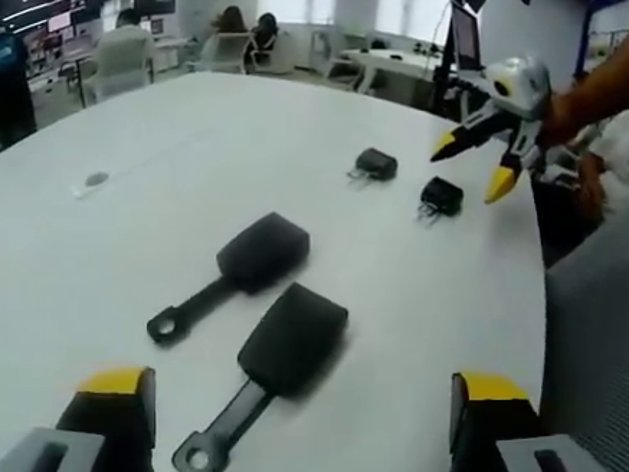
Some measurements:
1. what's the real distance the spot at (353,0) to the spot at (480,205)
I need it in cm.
Close to 490.5 cm.
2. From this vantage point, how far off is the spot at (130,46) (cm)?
The spot at (130,46) sits about 174.8 cm away.
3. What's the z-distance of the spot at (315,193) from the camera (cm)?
It's 38.0 cm away.
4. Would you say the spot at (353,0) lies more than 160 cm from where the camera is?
yep
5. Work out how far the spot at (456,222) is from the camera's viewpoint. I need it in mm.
Close to 360 mm.
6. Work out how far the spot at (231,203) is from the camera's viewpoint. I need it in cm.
34.8 cm from the camera.
